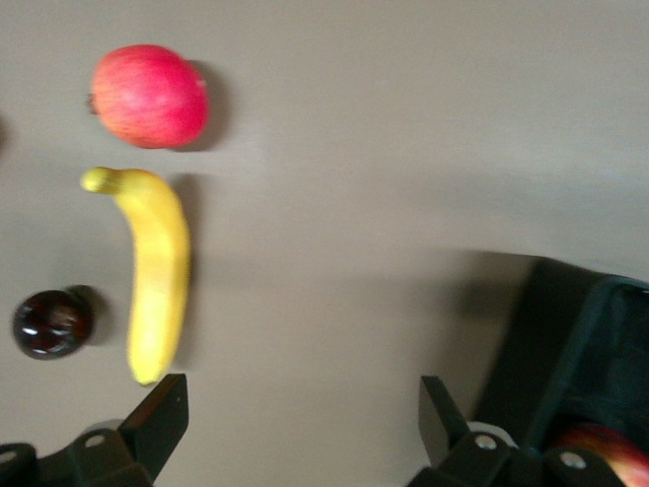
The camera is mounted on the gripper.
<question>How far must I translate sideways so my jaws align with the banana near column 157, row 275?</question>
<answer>left: 131 mm</answer>
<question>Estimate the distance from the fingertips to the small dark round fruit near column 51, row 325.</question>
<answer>274 mm</answer>
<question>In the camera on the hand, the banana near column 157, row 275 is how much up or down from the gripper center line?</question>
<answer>up: 25 mm</answer>
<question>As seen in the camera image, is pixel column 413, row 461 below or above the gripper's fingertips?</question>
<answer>below</answer>
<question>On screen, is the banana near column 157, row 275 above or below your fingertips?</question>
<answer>above</answer>
